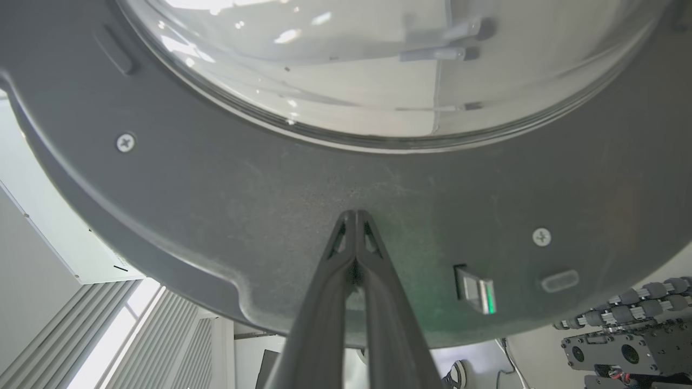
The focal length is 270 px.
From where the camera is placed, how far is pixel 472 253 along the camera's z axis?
121 millimetres
